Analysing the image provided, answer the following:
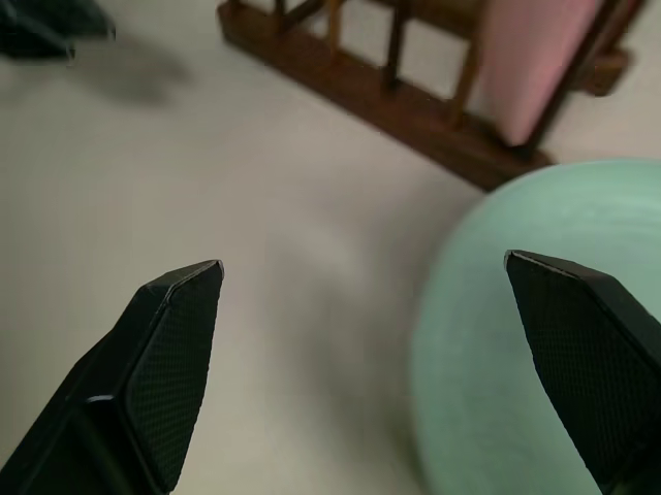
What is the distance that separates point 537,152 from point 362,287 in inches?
3.92

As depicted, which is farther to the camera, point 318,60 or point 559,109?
point 318,60

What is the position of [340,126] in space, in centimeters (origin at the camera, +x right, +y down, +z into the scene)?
(0.8, -6.5, 22.1)

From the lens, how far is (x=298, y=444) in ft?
0.466

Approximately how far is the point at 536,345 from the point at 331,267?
9.9 cm

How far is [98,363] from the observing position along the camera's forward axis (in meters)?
0.060

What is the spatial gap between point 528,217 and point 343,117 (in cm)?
10.9

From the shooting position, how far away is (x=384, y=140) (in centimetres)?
21.5

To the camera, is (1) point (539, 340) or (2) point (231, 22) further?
(2) point (231, 22)

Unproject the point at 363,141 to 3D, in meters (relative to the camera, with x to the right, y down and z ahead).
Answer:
(0.020, -0.055, 0.215)

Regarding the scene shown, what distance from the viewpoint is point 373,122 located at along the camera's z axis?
21.5cm

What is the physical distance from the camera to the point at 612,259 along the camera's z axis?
17.1 centimetres

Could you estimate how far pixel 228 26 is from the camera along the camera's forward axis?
240mm

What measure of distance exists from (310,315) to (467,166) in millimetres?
103

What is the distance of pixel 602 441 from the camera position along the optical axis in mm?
68

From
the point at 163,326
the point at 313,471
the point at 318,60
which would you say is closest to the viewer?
the point at 163,326

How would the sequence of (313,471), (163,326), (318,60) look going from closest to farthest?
1. (163,326)
2. (313,471)
3. (318,60)

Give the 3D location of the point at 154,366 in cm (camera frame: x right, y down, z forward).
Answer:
(-2.7, 1.9, 6.4)

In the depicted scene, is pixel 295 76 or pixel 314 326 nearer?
pixel 314 326

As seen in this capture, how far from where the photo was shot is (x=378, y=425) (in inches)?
5.65

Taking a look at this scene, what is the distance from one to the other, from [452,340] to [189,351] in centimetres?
10.7

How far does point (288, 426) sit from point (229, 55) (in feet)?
0.715

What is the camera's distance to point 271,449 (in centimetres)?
14.1
